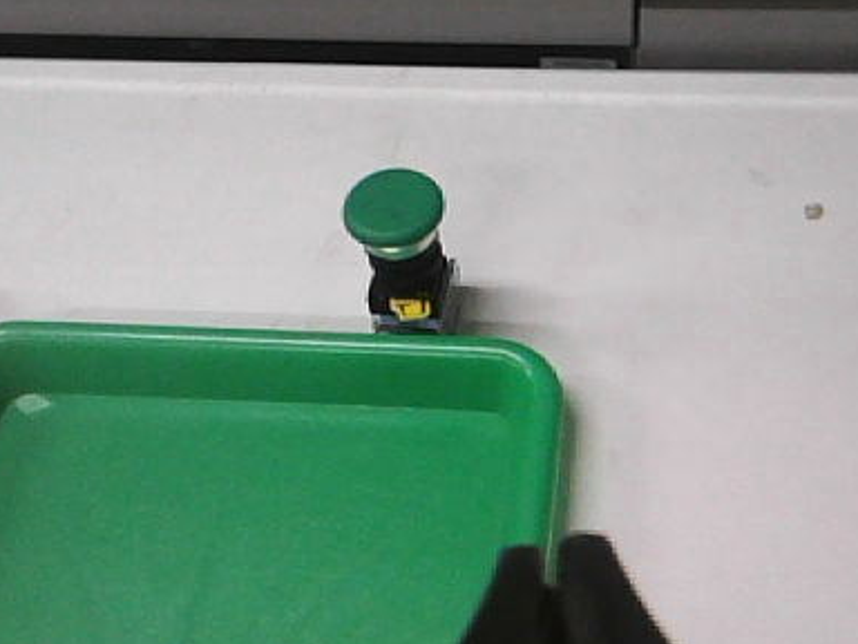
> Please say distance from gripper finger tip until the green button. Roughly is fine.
31 cm
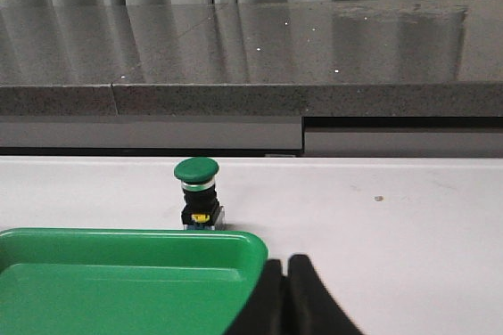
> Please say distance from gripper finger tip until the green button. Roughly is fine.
27 cm
